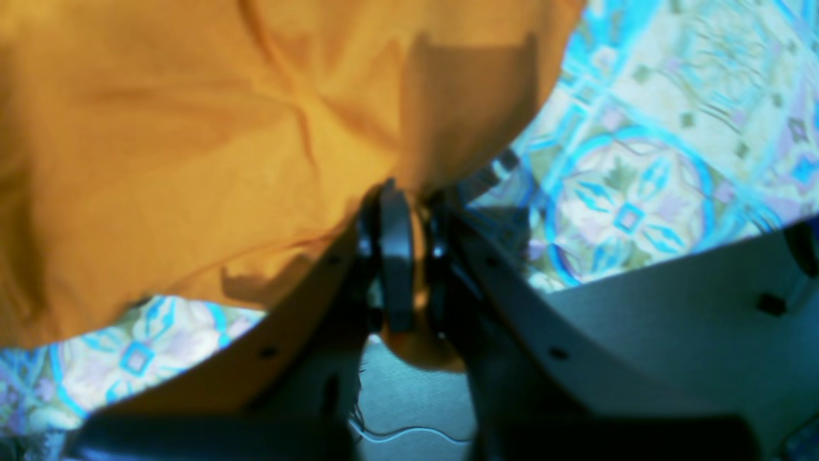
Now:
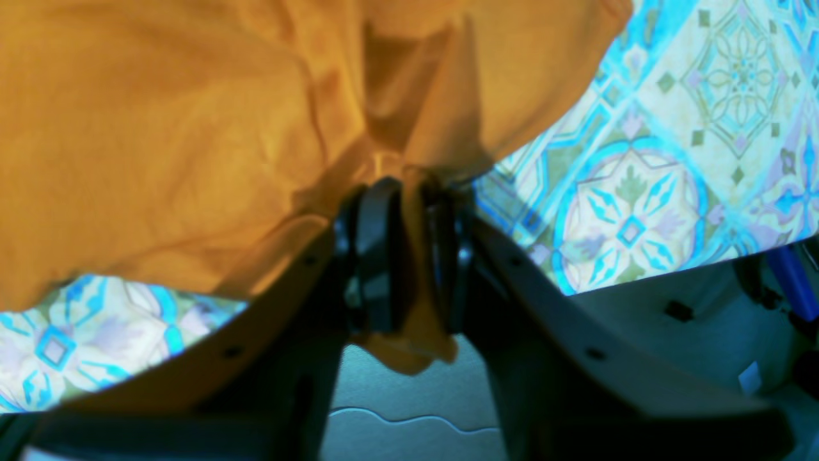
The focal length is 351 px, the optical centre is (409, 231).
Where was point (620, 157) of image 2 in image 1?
[604, 149]
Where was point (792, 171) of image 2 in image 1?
[804, 139]
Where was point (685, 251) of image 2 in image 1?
[695, 232]
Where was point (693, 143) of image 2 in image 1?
[684, 126]
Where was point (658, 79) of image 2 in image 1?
[632, 72]
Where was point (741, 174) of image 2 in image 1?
[746, 148]
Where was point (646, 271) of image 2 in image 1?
[653, 256]
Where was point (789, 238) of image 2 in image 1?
[814, 208]
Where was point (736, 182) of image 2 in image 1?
[741, 157]
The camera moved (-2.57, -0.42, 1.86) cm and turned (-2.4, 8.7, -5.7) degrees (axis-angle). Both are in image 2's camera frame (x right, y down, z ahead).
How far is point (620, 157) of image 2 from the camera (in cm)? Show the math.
Same point in image 1: (604, 149)
Lens distortion: small
Without the rotation = (604, 149) rotated by (2.4, -8.7, 5.7) degrees = (548, 156)
Disparity in x = 548 − 620 = -72 px
Pixels from centre = 548 − 409 = 139 px
Depth = (focal length × move right − pixels from centre × move ahead) ÷ disparity = (351 × (-2.57) − 139 × 1.86) ÷ (-72) = (-902.07 − 258.54) ÷ (-72) = -1160.61 ÷ (-72) = 16.1 cm
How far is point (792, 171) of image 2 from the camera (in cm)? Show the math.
Same point in image 1: (804, 139)
Lens distortion: too large to triangulate
Depth by eye ≈ 18.5 cm
